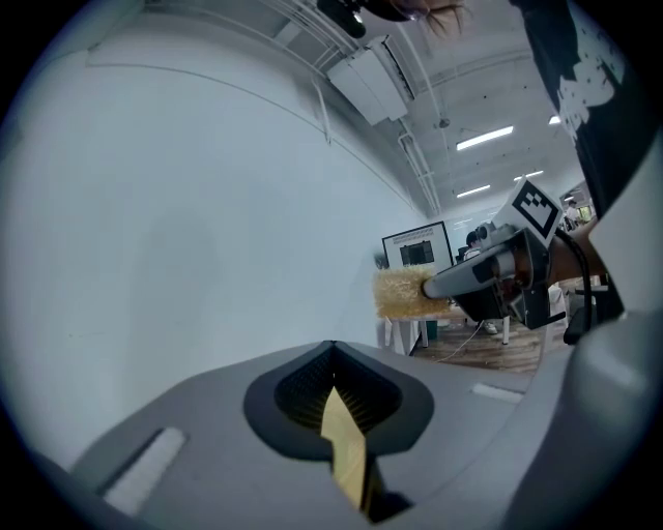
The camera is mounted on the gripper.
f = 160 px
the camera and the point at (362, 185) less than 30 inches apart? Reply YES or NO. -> NO.
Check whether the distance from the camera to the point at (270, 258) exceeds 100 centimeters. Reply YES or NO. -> NO.
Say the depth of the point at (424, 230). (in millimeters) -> 880
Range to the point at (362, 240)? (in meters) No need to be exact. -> 1.07
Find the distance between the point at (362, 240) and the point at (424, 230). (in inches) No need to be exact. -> 16
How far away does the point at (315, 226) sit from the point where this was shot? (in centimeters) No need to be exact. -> 76
